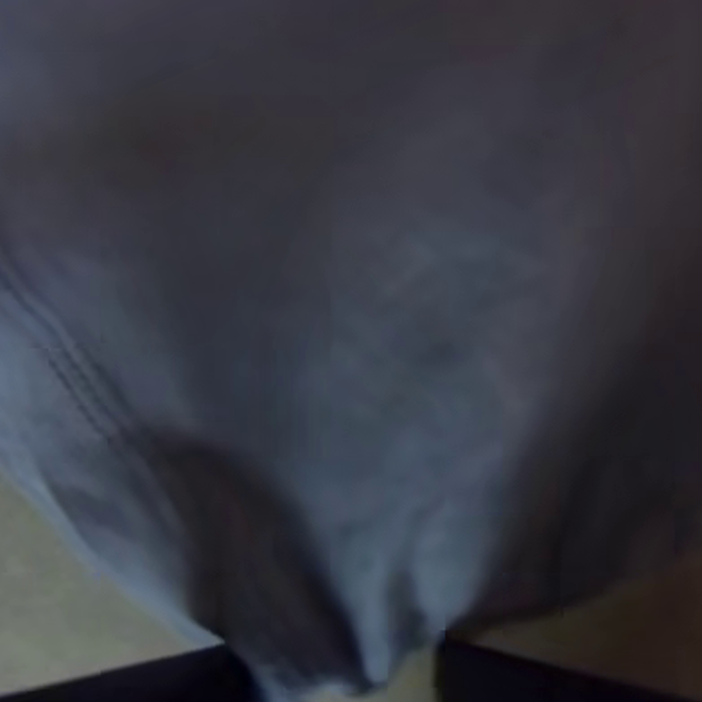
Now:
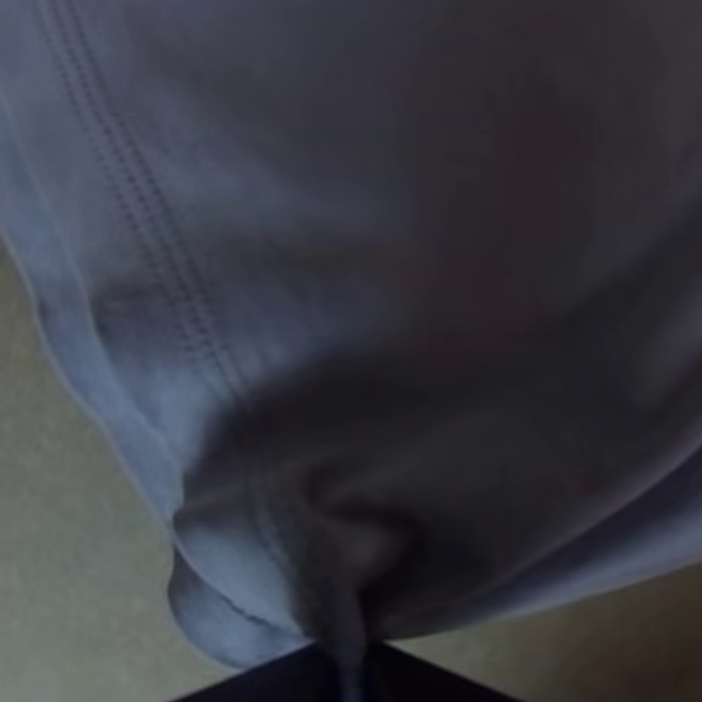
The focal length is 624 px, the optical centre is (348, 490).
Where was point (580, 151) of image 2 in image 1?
out of view
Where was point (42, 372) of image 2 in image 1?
out of view
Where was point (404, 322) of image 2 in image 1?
[210, 189]
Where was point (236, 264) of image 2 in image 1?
[12, 168]
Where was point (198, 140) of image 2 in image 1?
out of view
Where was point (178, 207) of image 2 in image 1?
out of view
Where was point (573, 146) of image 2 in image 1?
out of view
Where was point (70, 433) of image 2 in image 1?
out of view
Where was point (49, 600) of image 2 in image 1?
out of view
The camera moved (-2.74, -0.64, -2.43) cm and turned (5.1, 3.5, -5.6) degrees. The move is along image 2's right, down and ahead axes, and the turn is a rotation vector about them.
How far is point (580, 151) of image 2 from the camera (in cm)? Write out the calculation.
In image 1: out of view, so can't triangulate
Depth ≈ 8.4 cm
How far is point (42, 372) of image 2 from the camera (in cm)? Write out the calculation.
In image 1: out of view, so can't triangulate
Depth ≈ 10.4 cm
